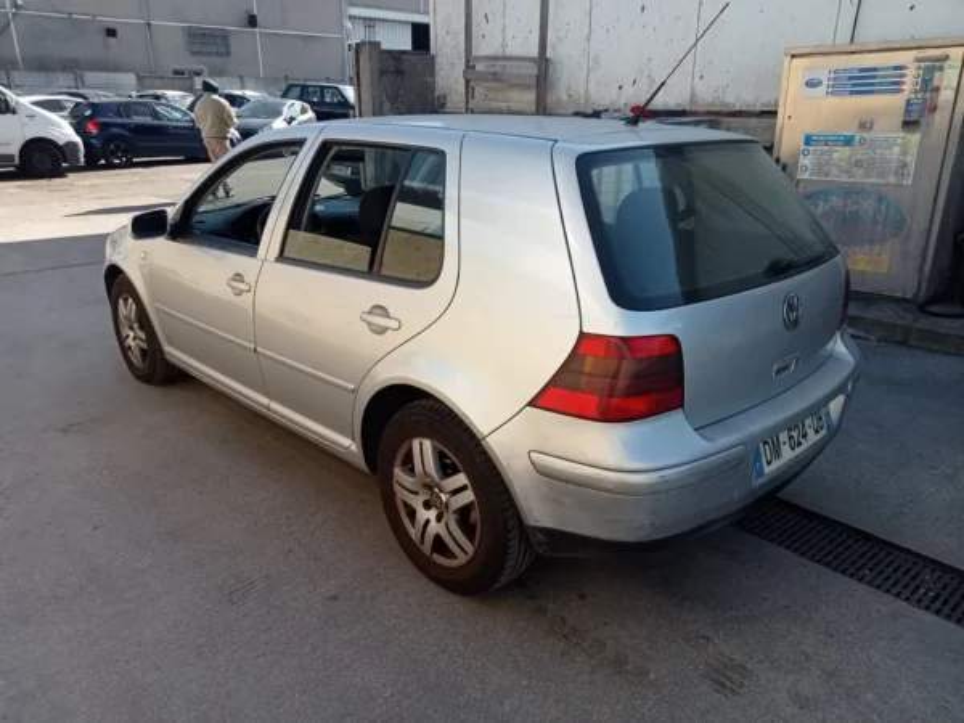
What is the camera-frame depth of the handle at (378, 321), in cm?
244.2
